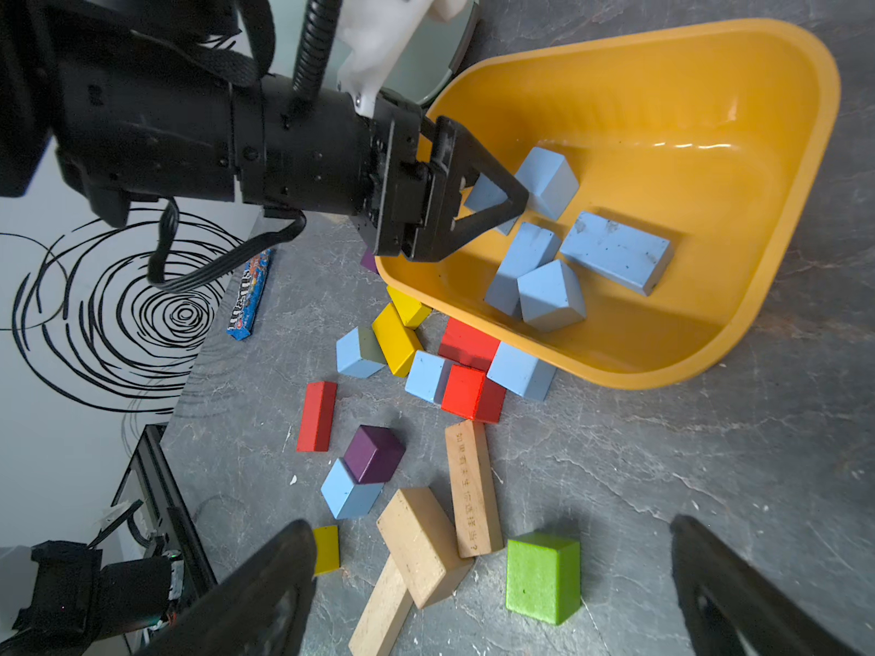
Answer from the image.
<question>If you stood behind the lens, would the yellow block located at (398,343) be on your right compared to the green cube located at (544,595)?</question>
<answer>no</answer>
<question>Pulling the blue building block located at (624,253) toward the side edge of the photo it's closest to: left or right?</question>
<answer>right</answer>
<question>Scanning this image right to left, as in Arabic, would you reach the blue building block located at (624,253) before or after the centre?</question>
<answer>before</answer>
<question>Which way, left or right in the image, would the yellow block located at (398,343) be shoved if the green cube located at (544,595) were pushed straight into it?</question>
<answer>left</answer>
